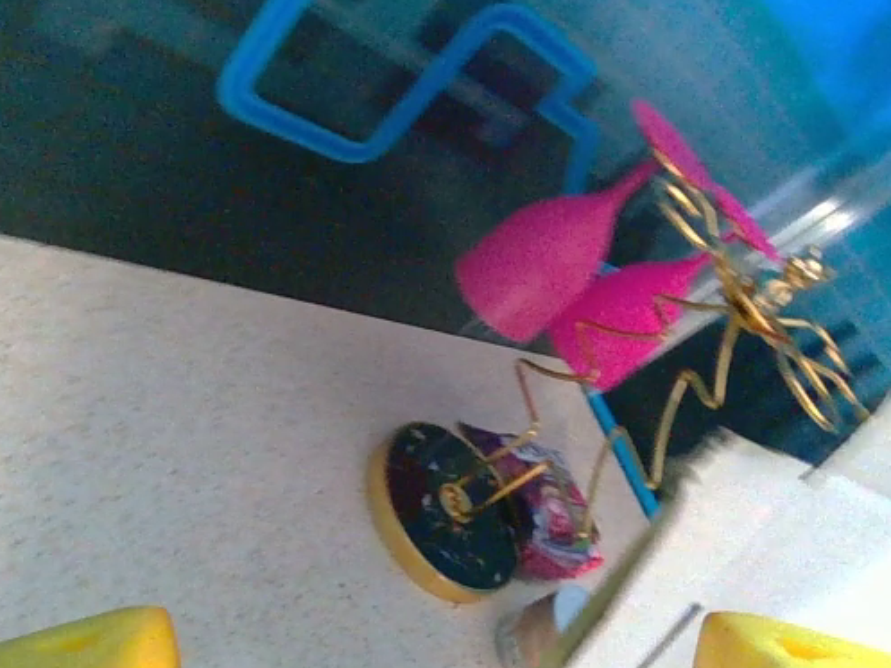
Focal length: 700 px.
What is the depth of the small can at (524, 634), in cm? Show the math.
Actual size: about 7.6 cm
Edge pixels: (502, 663), (564, 586)
Size in pixels = sqrt((564 - 502)^2 + (663 - 586)^2) = 99 px
Distance from the camera = focal length * actual size / size in pixels = 700 * 7.6 / 99 = 53.7 cm
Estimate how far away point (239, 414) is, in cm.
49.3
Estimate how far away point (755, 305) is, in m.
0.417
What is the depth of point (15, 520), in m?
0.351
